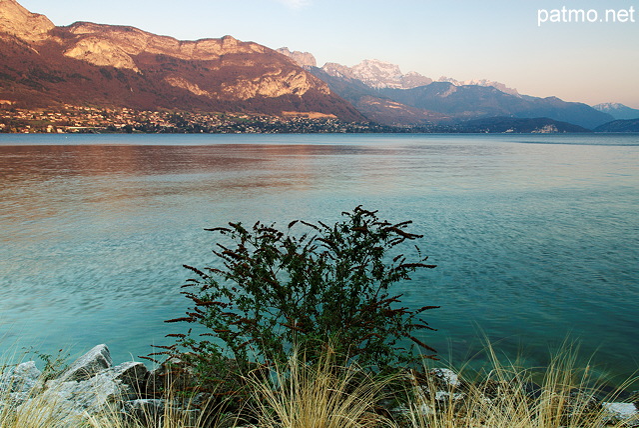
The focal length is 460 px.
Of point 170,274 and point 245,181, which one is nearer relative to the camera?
point 170,274

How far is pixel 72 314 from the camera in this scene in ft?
40.0

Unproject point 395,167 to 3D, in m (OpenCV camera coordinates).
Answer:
(10.17, -6.18, 60.78)

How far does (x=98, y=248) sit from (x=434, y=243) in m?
14.2

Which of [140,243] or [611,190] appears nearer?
[140,243]

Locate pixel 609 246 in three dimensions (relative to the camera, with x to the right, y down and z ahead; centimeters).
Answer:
(1195, 134, 1881)

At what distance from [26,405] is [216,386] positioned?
6.79 ft

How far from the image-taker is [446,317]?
12.0 metres

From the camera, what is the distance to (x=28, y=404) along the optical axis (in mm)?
5000

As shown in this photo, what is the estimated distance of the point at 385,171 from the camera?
54969 millimetres

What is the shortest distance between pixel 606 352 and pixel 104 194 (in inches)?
1326

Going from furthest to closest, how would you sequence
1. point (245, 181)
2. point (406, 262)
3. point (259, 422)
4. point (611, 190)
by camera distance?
1. point (245, 181)
2. point (611, 190)
3. point (406, 262)
4. point (259, 422)

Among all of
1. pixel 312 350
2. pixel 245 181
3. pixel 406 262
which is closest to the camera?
pixel 312 350

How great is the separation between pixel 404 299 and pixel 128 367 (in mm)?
8014

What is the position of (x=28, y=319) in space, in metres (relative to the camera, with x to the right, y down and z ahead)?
(-7.49, 2.71, 11.75)

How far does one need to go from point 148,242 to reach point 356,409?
16866 millimetres

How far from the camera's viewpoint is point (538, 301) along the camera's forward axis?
13062 millimetres

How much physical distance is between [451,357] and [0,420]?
7.99 metres

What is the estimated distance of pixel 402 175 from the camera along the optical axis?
164 feet

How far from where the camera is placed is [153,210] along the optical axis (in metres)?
28.3

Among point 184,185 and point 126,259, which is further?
point 184,185

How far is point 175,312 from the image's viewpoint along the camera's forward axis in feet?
40.9

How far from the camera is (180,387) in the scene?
280 inches
